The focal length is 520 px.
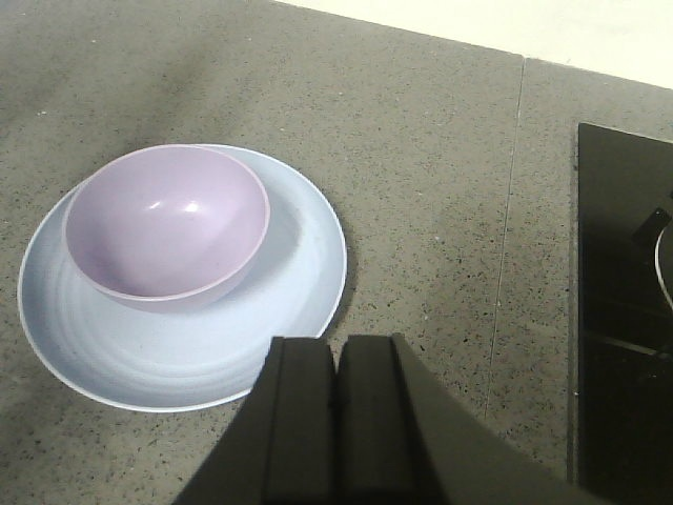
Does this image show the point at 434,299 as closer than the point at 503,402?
No

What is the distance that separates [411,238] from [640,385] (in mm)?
192

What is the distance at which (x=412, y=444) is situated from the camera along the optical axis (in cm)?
8.0

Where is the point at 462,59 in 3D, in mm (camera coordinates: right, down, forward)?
(141, -203, 594)

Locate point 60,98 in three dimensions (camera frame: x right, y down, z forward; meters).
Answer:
(-0.268, -0.135, 0.506)

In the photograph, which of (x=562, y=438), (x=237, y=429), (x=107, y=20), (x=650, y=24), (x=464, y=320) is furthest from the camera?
(x=107, y=20)

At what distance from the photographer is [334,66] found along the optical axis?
0.57 m

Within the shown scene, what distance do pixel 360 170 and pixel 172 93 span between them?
8.24 inches

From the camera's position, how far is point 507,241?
17.27 inches

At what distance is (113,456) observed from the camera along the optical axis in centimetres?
31.3

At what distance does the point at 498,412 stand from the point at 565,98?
14.55 inches

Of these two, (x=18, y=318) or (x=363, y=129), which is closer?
(x=18, y=318)

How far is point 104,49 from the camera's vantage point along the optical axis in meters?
0.56

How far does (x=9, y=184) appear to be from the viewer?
1.425 ft

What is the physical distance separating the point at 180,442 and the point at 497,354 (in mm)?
222

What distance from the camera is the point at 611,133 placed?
52.8 centimetres

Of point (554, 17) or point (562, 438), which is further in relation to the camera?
point (554, 17)

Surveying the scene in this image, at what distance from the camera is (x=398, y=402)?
92 mm

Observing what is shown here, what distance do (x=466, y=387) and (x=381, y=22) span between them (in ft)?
1.48

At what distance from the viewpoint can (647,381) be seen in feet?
1.20

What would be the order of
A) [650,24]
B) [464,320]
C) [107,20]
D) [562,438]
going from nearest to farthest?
[562,438]
[464,320]
[650,24]
[107,20]

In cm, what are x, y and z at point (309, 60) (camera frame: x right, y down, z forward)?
(-3.1, -19.5, 57.3)

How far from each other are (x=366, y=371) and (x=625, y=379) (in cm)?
33.7
